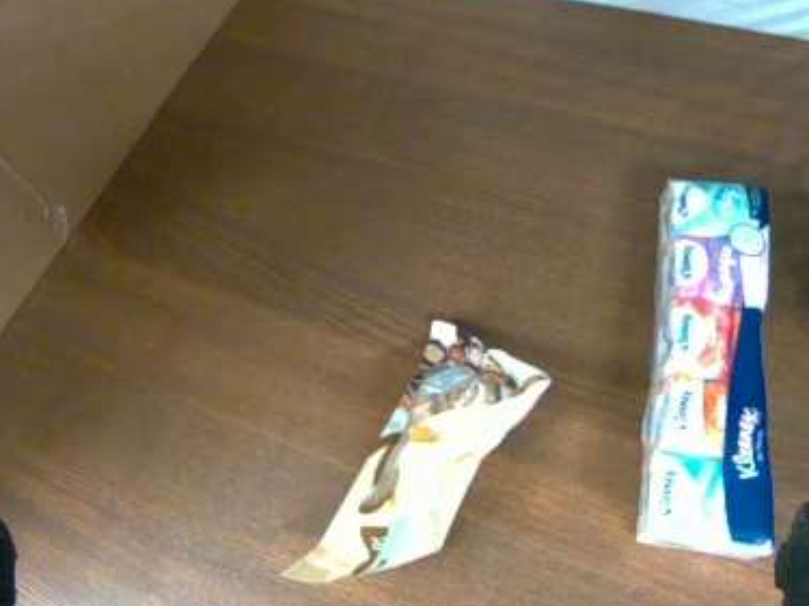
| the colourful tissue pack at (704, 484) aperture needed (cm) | 6.9 |
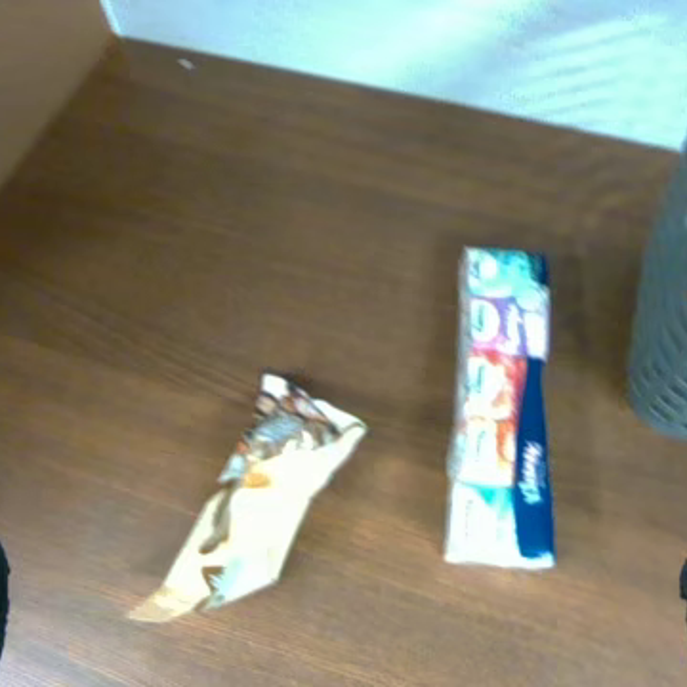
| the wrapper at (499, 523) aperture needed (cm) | 6.6 |
